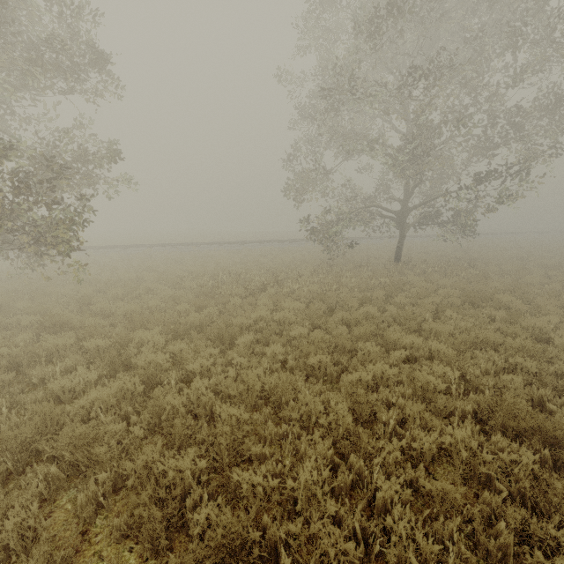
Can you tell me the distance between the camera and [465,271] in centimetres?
1532

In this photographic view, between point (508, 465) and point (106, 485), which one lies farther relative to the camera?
point (508, 465)

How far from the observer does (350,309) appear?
1003 centimetres

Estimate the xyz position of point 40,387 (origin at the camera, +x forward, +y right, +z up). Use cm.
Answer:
(601, -513, -224)

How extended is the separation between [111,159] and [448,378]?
1289 centimetres

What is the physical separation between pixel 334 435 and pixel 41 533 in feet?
12.2

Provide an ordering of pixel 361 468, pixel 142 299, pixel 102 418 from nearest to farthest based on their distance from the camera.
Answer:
pixel 361 468 < pixel 102 418 < pixel 142 299

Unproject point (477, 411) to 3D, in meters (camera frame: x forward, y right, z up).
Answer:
(4.89, 3.39, -2.24)

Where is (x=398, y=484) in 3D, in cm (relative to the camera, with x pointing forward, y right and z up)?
(374, 155, -268)

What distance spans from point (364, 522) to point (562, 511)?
223 centimetres

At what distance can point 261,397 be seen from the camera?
5.49 meters

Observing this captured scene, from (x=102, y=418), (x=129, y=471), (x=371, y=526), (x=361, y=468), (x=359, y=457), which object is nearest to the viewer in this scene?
(x=371, y=526)

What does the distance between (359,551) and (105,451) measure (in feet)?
11.0

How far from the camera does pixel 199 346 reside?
6.68 m

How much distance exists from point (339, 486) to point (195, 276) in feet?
39.4

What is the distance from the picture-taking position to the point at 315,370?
21.1ft

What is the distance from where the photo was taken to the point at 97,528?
3.31 metres

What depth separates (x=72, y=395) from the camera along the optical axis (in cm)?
570

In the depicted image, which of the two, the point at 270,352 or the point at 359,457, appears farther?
the point at 270,352

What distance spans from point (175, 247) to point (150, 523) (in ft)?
85.8

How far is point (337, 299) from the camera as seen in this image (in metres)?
11.2

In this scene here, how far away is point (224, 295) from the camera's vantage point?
11234 millimetres

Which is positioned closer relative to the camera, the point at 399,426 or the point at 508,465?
the point at 508,465
